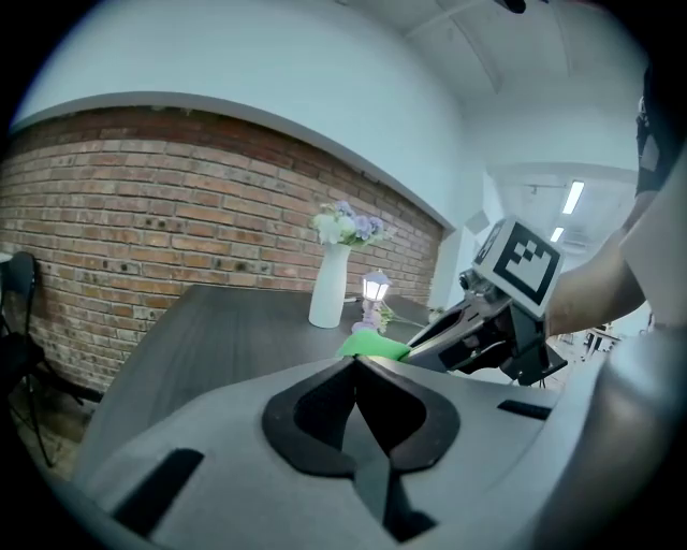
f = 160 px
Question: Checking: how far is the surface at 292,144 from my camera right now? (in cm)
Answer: Around 58.0 centimeters.

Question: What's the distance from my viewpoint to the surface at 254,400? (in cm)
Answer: 5.1 centimeters.

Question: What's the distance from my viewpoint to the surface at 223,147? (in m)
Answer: Roughly 0.441 meters.

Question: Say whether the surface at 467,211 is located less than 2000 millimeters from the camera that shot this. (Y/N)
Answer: Y.

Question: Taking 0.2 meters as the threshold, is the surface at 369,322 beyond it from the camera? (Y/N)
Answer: Y.

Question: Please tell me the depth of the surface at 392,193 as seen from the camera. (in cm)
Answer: That's 94.1 centimeters.

